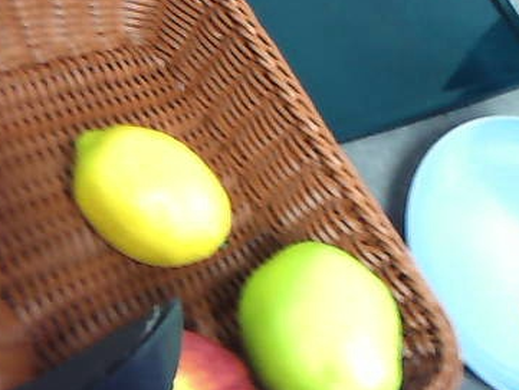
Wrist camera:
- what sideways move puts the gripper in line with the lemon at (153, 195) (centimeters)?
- It's 9.1 centimeters left.
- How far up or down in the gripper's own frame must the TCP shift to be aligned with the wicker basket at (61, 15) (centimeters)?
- Shift 3.5 centimeters up.
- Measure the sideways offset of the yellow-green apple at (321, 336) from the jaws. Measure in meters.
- Around 0.015 meters left.
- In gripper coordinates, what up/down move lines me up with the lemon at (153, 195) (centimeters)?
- You'd move 3.3 centimeters down.
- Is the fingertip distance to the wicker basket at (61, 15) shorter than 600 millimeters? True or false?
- true
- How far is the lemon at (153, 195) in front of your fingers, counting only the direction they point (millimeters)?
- About 156 millimeters along the axis.
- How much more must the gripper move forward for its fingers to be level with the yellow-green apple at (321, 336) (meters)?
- About 0.117 meters.
